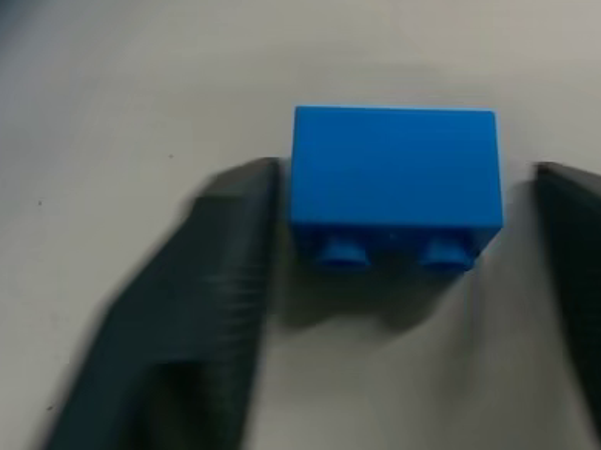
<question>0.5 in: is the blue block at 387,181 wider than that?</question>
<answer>yes</answer>
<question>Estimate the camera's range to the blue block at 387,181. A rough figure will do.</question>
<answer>9 cm</answer>
